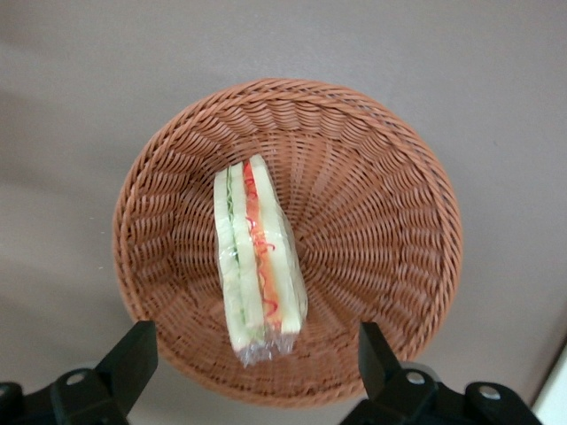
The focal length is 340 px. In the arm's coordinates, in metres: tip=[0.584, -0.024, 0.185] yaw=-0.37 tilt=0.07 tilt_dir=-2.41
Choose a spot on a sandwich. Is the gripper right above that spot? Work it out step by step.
Sandwich: pixel (256, 261)
Where the gripper would land: (271, 268)
Offset right in the picture ≈ -0.011 m
Offset up in the picture ≈ 0.003 m
Picture right, in the arm's axes = (cos(yaw), sin(yaw)) = (cos(-0.37), sin(-0.37)) = (0.932, -0.362)
Picture up, in the arm's axes = (-sin(yaw), cos(yaw)) = (0.362, 0.932)
Move = offset right × picture right + offset up × picture up = -0.011 × (0.932, -0.362) + 0.003 × (0.362, 0.932) = (-0.009, 0.007) m
New position = tip + move = (0.584, -0.024) + (-0.009, 0.007) = (0.575, -0.017) m
Distance to move = √((-0.009)² + 0.007²) = 0.011 m
Lined up (within 0.02 m)? 0.011 < 0.02, so yes
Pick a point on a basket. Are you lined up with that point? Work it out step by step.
Basket: pixel (371, 222)
Where the gripper would land: (271, 268)
Offset right in the picture ≈ 0.087 m
Offset up in the picture ≈ 0.010 m
Picture right, in the arm's axes = (cos(yaw), sin(yaw)) = (cos(-0.37), sin(-0.37)) = (0.932, -0.362)
Picture up, in the arm's axes = (-sin(yaw), cos(yaw)) = (0.362, 0.932)
Move = offset right × picture right + offset up × picture up = 0.087 × (0.932, -0.362) + 0.010 × (0.362, 0.932) = (0.085, -0.022) m
New position = tip + move = (0.584, -0.024) + (0.085, -0.022) = (0.669, -0.046) m
Distance to move = √(0.085² + (-0.022)²) = 0.088 m
Lined up (within 0.02 m)? 0.088 ≥ 0.02, so no
